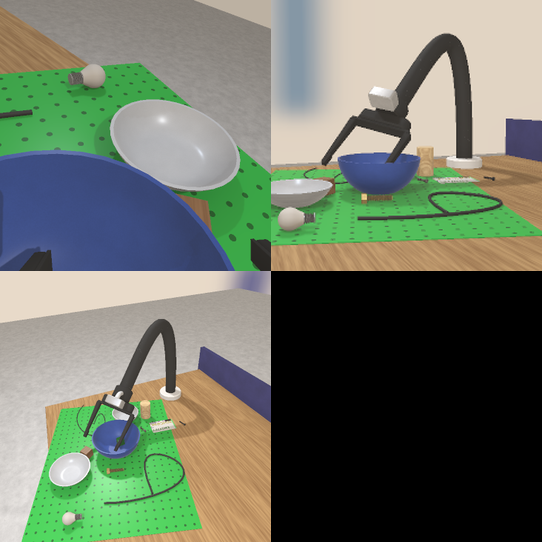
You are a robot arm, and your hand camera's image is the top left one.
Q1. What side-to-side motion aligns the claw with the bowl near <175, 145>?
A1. right: 3.7 cm

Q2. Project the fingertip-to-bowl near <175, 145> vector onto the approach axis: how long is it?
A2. ~12.2 cm

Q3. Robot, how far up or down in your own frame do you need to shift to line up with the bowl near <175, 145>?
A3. up: 4.5 cm

